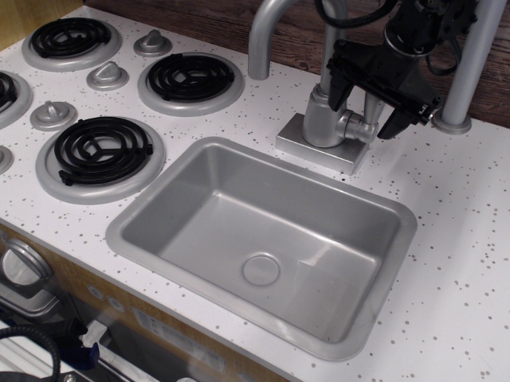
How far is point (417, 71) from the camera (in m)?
0.407
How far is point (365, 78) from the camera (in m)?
0.419
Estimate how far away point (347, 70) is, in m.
0.415
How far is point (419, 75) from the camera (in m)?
0.406
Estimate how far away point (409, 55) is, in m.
0.355
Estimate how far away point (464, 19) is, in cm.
33.4
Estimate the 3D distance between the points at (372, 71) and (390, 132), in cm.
6.5
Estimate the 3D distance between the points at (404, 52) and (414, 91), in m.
0.053
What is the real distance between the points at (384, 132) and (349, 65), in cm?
7.1
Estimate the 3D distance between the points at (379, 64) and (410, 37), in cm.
4.0
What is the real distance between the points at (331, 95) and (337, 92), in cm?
0.9
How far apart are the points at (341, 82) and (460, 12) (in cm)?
11.7
